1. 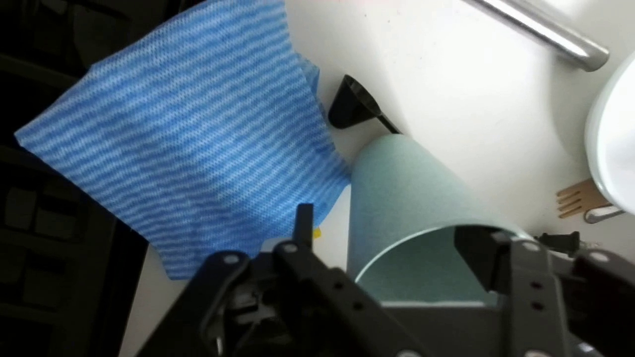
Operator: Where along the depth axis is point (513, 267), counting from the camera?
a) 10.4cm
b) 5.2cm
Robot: a
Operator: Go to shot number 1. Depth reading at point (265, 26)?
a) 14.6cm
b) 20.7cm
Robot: b
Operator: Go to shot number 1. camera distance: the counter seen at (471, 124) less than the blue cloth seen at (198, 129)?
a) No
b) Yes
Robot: a
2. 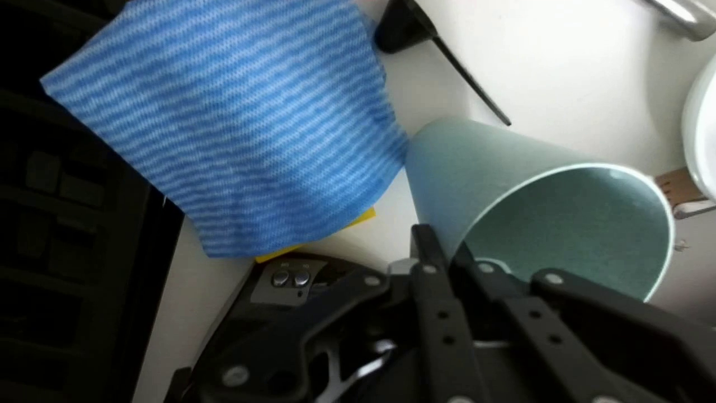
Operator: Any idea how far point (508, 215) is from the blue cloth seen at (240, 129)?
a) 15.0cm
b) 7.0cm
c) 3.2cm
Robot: a
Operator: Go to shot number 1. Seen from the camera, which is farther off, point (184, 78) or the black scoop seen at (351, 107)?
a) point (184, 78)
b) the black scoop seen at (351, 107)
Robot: b
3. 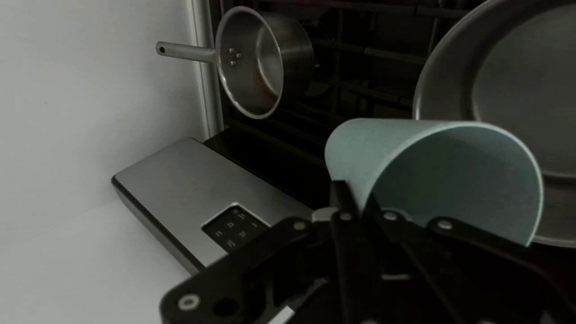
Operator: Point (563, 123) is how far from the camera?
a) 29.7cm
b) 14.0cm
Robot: a
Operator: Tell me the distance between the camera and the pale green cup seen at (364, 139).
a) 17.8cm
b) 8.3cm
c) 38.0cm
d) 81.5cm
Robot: a
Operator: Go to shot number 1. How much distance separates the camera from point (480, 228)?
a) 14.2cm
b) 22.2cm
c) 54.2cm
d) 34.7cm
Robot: a
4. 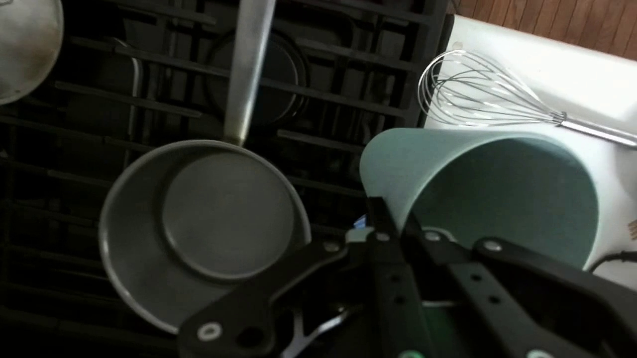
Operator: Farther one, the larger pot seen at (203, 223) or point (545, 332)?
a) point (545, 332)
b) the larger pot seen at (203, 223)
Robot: b
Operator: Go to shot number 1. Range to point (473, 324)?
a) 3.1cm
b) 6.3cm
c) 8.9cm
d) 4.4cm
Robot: c
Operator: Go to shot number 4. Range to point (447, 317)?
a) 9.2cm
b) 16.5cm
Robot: a
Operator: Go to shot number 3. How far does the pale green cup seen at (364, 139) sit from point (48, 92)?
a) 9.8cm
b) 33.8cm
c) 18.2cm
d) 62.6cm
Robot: d
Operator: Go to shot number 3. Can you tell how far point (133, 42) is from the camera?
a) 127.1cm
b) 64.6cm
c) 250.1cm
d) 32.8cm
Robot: b
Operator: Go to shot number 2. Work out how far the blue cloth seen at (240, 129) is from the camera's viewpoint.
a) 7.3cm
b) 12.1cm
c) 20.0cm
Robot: c
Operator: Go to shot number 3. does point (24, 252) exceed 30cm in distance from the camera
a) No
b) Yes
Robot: b
